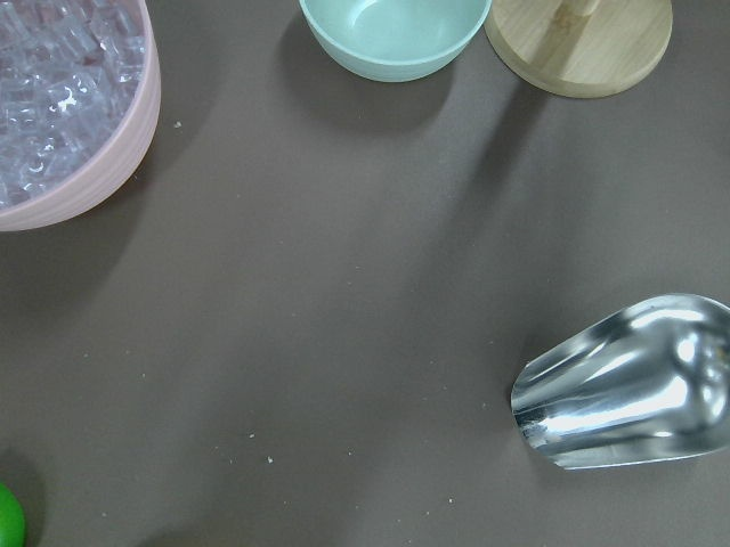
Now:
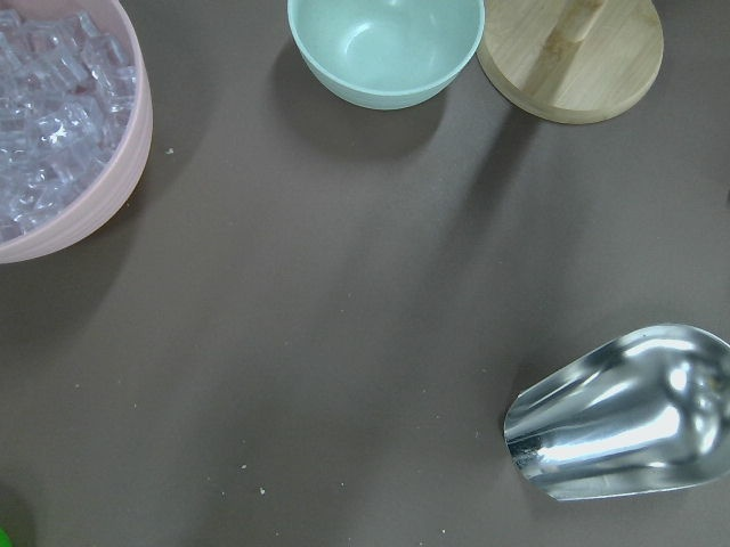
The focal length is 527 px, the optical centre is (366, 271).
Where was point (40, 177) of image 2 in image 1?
[49, 146]
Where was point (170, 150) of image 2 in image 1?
[178, 124]
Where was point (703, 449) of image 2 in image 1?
[711, 419]
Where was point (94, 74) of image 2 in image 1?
[102, 45]
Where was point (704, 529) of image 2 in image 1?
[711, 500]
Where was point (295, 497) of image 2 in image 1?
[303, 466]
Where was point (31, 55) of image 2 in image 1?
[40, 26]
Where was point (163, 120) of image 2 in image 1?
[171, 93]
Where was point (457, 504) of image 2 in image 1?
[464, 473]
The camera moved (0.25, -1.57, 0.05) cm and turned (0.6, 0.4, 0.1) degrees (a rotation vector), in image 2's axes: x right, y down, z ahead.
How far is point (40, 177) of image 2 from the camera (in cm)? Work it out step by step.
Same point in image 1: (49, 146)
Lens distortion: small
Corrected for the turn = (49, 146) rotated by (-0.6, -0.4, -0.1) degrees = (45, 152)
Parallax in y = 152 - 177 = -25 px
Pixels from centre = 152 - 271 = -119 px
Depth = (focal length * move down - pixels from centre * move ahead) / parallax = (527 * (-1.57) - (-119) * 0.05) / (-25) = (-827.39 - (-5.95)) / (-25) = -821.44 / (-25) = 32.9 cm
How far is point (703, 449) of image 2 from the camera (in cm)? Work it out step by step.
Same point in image 1: (711, 419)
Lens distortion: small
Corrected for the turn = (711, 419) rotated by (-0.6, -0.4, -0.1) degrees = (707, 424)
Parallax in y = 424 - 449 = -25 px
Pixels from centre = 424 - 271 = 153 px
Depth = (focal length * move down - pixels from centre * move ahead) / parallax = (527 * (-1.57) - 153 * 0.05) / (-25) = (-827.39 - 7.65) / (-25) = -835.04 / (-25) = 33.4 cm
